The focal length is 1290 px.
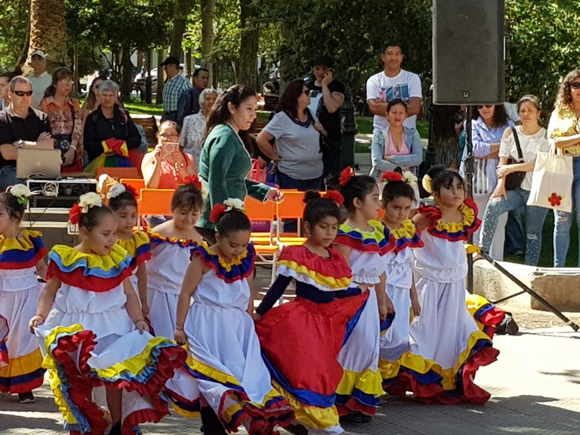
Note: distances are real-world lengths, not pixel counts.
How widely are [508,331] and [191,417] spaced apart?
12.7 ft

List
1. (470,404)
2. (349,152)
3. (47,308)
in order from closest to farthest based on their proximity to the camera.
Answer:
1. (47,308)
2. (470,404)
3. (349,152)

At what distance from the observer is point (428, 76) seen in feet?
56.1

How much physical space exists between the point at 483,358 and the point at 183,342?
2.03m

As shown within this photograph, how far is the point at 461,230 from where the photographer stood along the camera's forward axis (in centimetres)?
831

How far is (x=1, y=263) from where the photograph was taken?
7.68 metres

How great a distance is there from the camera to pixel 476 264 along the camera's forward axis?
11.9m

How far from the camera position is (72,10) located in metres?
47.7

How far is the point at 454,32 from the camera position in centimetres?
1039

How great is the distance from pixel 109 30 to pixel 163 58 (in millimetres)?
18698

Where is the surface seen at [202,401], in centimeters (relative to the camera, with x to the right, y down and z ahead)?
(-46, 97, 682)

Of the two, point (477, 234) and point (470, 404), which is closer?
point (470, 404)

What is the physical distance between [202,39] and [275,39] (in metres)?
2.09

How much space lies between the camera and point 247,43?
3063 cm

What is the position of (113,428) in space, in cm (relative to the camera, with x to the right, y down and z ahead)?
(-92, 110, 677)

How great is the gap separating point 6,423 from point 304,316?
71.1 inches

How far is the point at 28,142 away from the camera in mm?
11821

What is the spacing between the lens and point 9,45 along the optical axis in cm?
4594

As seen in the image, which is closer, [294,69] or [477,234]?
[477,234]

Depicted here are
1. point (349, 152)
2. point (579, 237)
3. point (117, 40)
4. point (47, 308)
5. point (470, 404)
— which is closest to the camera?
point (47, 308)

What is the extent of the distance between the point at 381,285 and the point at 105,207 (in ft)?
5.95

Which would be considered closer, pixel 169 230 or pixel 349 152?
pixel 169 230

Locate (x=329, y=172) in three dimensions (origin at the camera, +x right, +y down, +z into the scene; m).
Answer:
(0.41, -0.47, 13.60)
